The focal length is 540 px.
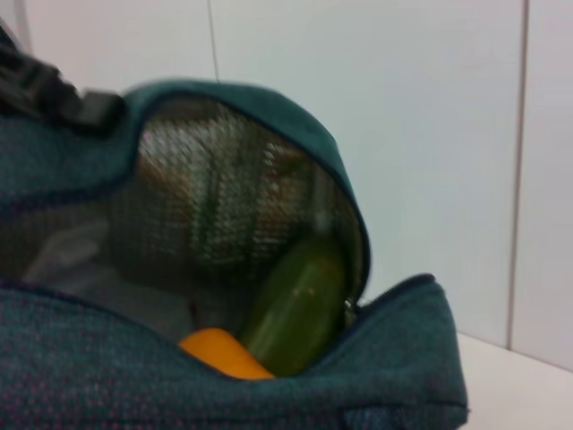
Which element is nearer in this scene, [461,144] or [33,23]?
[461,144]

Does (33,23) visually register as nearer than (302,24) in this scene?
No

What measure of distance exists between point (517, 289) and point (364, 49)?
0.721 feet

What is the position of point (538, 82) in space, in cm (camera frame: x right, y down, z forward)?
(15.5, -8.5, 34.5)

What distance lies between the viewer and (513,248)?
392 millimetres

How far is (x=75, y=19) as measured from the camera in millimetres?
872

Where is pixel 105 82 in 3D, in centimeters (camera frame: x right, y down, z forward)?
(-28.9, -20.7, 84.1)

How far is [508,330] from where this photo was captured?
41.0 centimetres

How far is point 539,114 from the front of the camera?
0.349 meters

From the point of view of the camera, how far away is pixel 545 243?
14.38 inches

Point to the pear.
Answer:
(223, 354)

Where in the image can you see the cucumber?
(300, 305)

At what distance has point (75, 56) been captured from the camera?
2.975 feet

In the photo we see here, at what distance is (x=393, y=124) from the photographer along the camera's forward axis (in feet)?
1.434

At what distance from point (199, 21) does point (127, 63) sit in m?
0.202

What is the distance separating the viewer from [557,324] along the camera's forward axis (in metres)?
0.373

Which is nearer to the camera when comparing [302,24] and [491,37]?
[491,37]

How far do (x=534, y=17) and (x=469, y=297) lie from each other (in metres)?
0.204

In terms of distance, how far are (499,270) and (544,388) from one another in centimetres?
8.4
